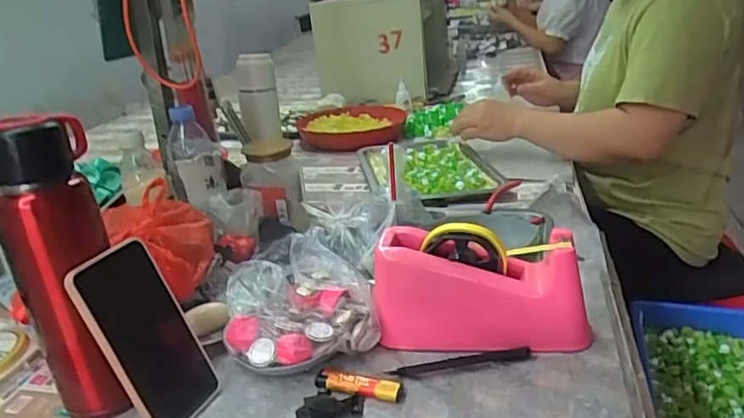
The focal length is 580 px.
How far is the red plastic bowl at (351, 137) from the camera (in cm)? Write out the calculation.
Edge pixels: (297, 129), (407, 117)
Real size: about 24.6 cm
Size in the image = sqrt((407 - 297)^2 + (129 - 117)^2) = 111 px
Depth = focal length * real size / size in the image = 580 * 24.6 / 111 = 128.5 cm
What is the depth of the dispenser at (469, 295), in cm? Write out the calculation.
Edge pixels: (373, 289), (582, 288)
Real size: about 20.4 cm
Size in the image = sqrt((582 - 373)^2 + (289 - 288)^2) = 209 px
Depth = focal length * real size / size in the image = 580 * 20.4 / 209 = 56.6 cm
